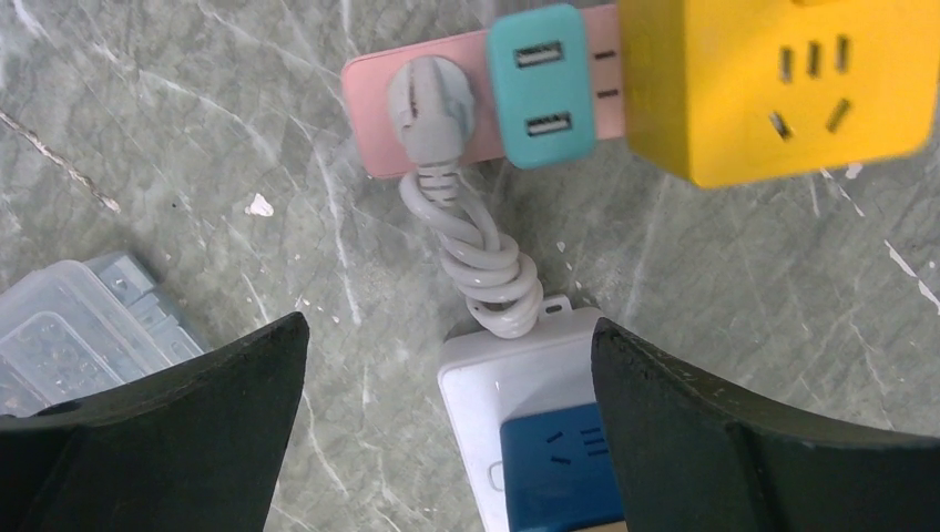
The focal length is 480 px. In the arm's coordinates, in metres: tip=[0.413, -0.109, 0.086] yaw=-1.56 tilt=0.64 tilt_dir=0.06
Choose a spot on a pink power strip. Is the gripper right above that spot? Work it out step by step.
Pink power strip: at (370, 71)
Spot straight below the gripper: (462, 267)
Gap right in the picture ≈ -0.030 m
Gap up in the picture ≈ 0.079 m
Picture right, in the arm's axes = (cos(yaw), sin(yaw)) = (cos(-1.56), sin(-1.56)) = (0.011, -1.000)
Picture up, in the arm's axes = (-sin(yaw), cos(yaw)) = (1.000, 0.011)
Move = gap right × picture right + gap up × picture up = -0.030 × (0.011, -1.000) + 0.079 × (1.000, 0.011) = (0.079, 0.031) m
Target = tip + move = (0.413, -0.109) + (0.079, 0.031) = (0.492, -0.078) m
Distance to move = √(0.079² + 0.031²) = 0.085 m
Lined up (within 0.02 m)? 0.085 ≥ 0.02, so no
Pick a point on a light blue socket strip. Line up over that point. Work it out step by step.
Light blue socket strip: at (543, 89)
Spot straight below the gripper: (462, 267)
Gap right in the picture ≈ 0.026 m
Gap up in the picture ≈ 0.070 m
Picture right, in the arm's axes = (cos(yaw), sin(yaw)) = (cos(-1.56), sin(-1.56)) = (0.011, -1.000)
Picture up, in the arm's axes = (-sin(yaw), cos(yaw)) = (1.000, 0.011)
Move = gap right × picture right + gap up × picture up = 0.026 × (0.011, -1.000) + 0.070 × (1.000, 0.011) = (0.070, -0.025) m
Target = tip + move = (0.413, -0.109) + (0.070, -0.025) = (0.483, -0.134) m
Distance to move = √(0.070² + (-0.025)²) = 0.074 m
Lined up to begin with (within 0.02 m)? 0.074 ≥ 0.02, so no
